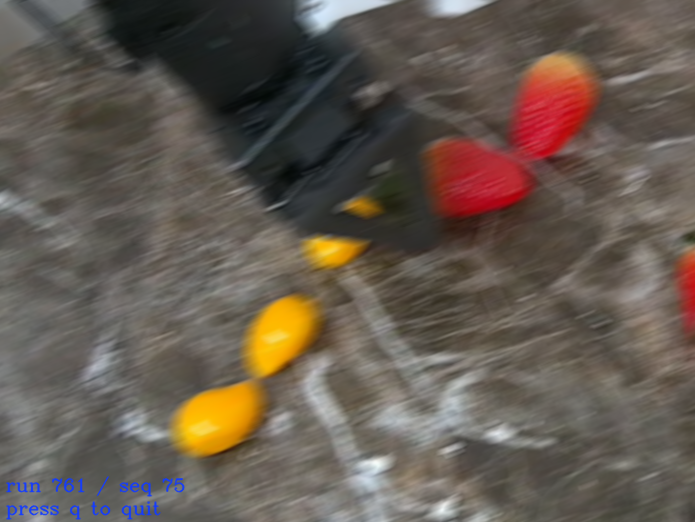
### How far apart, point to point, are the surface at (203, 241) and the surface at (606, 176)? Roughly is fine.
9 inches.

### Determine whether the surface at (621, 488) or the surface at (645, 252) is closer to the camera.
The surface at (621, 488).

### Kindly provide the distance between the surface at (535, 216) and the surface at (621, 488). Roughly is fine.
6 inches.

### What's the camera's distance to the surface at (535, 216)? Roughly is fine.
14 inches.

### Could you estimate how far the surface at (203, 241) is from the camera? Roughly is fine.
17 inches.

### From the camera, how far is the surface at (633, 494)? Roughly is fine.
11 inches.

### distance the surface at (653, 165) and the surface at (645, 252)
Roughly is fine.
2 inches.

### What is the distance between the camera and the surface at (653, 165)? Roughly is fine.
14 inches.

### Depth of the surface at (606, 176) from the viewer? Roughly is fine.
14 inches.

